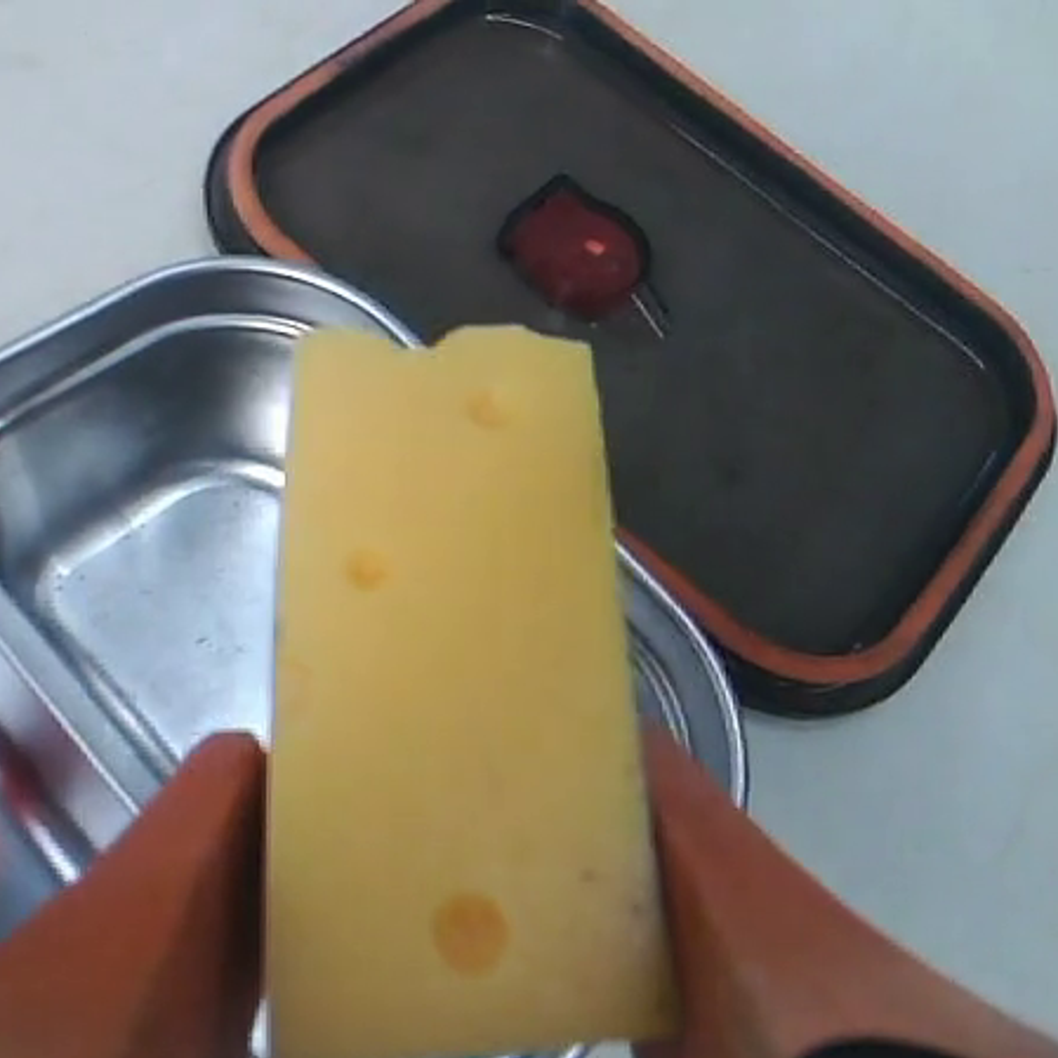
[request] in this photo, which way does the cheese have to slide to end up at the lid: right or left?
[reply] Right.
[request] Please say whether the cheese is narrow enough for gripper fingers that open to 2 in.
[reply] Yes.
[request] Which direction in the image, down or up, should the lid be moved toward the cheese?
[reply] Down.
[request] In camera depth, does carrying the lid to the cheese take it farther from the lens or closer to the lens?
[reply] Closer.
